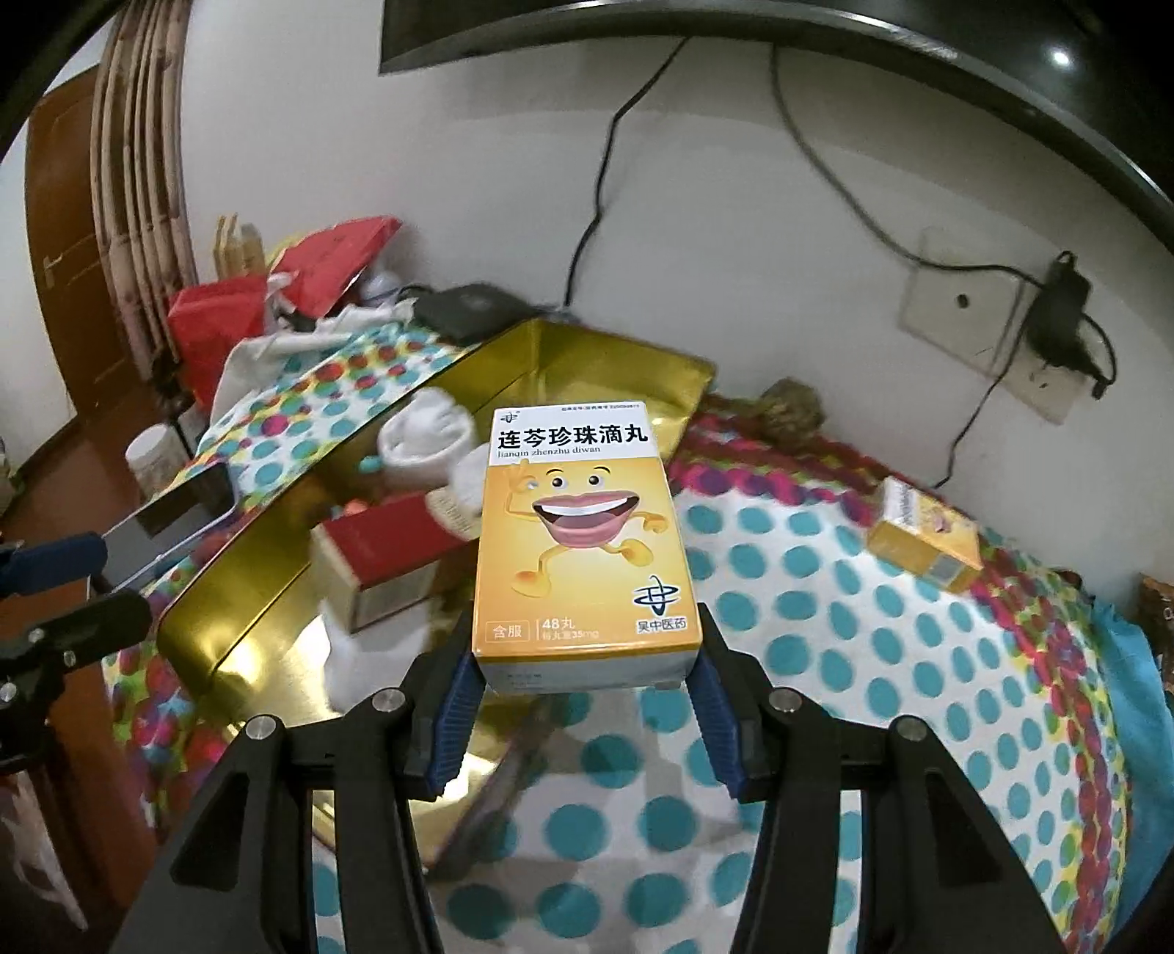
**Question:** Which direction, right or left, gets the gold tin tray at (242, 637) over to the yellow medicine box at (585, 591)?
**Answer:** right

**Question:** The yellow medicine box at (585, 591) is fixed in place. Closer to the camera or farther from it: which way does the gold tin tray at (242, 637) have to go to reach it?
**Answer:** closer

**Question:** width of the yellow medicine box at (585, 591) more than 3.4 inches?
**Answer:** nope

